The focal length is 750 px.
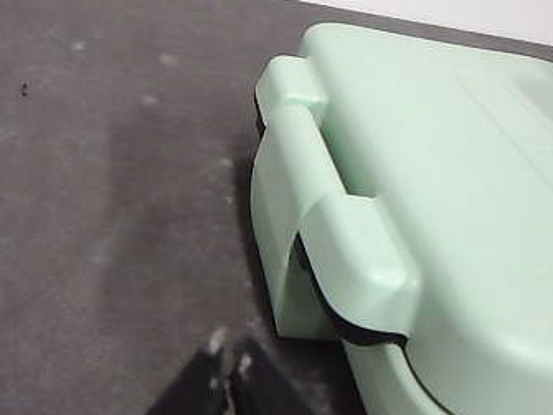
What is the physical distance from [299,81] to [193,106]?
14.3 cm

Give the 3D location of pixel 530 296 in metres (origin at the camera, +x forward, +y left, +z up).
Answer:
(0.227, -0.075, -0.026)

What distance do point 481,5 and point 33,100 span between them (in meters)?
0.506

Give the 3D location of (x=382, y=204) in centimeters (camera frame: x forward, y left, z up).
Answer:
(26.5, -3.7, 0.1)

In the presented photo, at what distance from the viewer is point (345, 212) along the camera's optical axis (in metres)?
0.259

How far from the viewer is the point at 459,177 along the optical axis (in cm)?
28.2

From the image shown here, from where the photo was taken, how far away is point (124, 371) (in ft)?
0.911

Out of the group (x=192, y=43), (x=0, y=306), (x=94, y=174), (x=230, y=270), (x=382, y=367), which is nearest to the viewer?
(x=382, y=367)

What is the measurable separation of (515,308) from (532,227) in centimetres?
5.1

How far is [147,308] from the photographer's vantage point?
309 millimetres

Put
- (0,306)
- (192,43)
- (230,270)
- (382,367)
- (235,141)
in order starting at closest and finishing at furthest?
1. (382,367)
2. (0,306)
3. (230,270)
4. (235,141)
5. (192,43)

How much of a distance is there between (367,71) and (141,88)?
0.585ft

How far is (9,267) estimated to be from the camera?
306mm

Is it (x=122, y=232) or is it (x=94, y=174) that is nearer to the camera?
(x=122, y=232)

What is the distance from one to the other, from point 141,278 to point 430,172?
5.13 inches

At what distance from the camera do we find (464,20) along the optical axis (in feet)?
2.537

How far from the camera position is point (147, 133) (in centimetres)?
42.8

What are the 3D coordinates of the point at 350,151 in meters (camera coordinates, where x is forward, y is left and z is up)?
(0.301, -0.030, 0.023)

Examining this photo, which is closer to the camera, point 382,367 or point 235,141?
point 382,367

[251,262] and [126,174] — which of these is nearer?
[251,262]

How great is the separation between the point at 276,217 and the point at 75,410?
0.352 feet

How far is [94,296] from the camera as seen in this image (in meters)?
0.306

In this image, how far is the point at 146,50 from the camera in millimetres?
526
